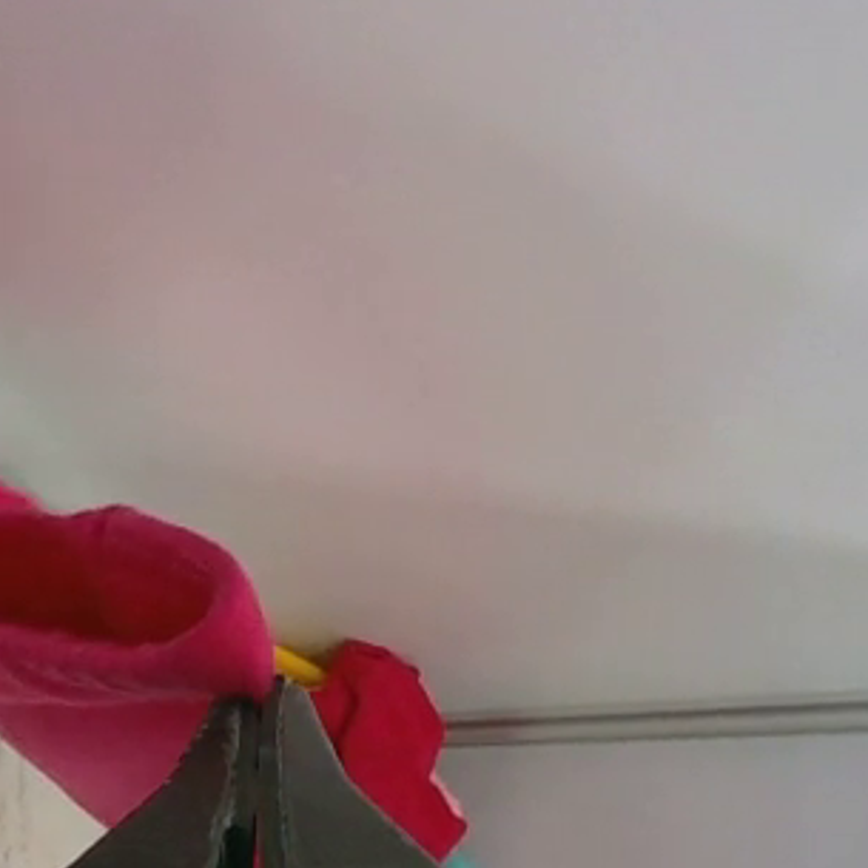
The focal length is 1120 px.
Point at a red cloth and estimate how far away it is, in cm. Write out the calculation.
Location: (377, 710)
Edges: (343, 644), (449, 855)
Apparent size = √((449 − 343)² + (855 − 644)²) = 236 px
Real size ≈ 21.5 cm
Depth = focal length × real size / apparent size = 1120 × 21.5 / 236 = 102.0 cm
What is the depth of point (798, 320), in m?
0.508
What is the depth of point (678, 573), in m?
0.760
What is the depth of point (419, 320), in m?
0.547
